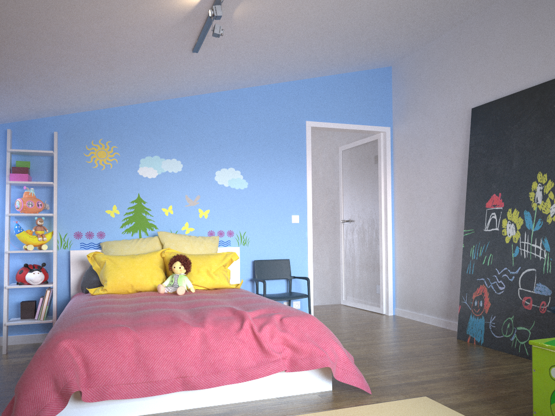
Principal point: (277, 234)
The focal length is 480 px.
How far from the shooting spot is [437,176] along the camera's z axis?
4.72 metres

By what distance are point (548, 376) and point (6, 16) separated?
304 cm

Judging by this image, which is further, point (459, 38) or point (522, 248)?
point (459, 38)

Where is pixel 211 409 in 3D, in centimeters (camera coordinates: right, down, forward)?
(-35, 92, 253)

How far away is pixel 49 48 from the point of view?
2.83 metres

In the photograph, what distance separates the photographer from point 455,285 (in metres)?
4.50

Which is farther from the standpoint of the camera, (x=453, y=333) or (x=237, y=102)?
(x=237, y=102)

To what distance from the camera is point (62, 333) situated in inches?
96.1

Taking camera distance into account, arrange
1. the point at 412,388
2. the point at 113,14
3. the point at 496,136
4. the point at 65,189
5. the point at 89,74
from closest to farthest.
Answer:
the point at 113,14 < the point at 412,388 < the point at 89,74 < the point at 496,136 < the point at 65,189

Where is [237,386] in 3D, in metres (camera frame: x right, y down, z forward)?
(-0.22, 0.83, 2.62)

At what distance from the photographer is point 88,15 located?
255 cm

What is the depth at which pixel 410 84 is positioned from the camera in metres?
5.13

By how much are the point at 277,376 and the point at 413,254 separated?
2866mm

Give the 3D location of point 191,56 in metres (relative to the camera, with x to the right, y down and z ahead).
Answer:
(-0.64, -1.32, 3.54)

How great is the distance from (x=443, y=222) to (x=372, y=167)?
131 cm

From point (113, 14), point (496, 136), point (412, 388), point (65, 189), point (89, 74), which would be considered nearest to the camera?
point (113, 14)

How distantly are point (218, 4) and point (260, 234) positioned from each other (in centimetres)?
255

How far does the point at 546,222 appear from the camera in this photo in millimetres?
3403

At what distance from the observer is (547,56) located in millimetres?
3535

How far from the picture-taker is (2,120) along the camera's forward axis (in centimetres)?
405

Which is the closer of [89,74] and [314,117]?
[89,74]

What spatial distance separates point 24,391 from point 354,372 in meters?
1.70

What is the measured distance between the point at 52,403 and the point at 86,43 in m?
2.05
